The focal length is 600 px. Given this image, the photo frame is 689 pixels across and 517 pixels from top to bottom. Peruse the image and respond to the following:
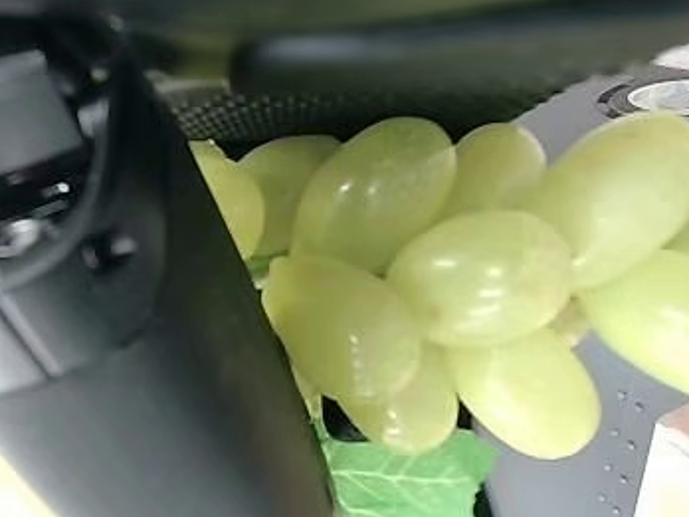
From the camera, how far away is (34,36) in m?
0.048

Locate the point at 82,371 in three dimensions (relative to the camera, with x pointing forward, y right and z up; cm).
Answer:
(4.6, -2.2, -0.9)

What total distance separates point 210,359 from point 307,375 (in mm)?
34

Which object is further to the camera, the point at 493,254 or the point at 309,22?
the point at 493,254

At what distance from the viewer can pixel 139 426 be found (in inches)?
1.98

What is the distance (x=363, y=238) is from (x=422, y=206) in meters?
0.011

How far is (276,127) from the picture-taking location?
10.2 cm

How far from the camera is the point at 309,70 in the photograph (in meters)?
0.060

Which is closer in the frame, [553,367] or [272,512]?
[272,512]

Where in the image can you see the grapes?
(507, 268)

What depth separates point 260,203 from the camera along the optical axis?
0.331 feet

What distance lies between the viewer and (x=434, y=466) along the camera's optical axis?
0.446 feet

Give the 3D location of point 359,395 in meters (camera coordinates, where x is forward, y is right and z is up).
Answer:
(0.088, 0.002, -0.020)

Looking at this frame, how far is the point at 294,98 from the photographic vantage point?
0.091 meters

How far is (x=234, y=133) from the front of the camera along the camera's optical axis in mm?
101

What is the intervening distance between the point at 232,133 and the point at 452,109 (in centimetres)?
3.6

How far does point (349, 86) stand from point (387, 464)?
9.2 cm
